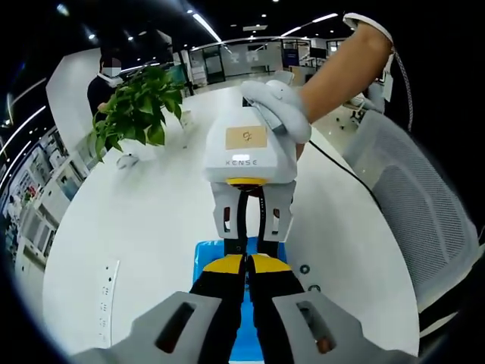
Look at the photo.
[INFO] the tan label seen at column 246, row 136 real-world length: 25 millimeters
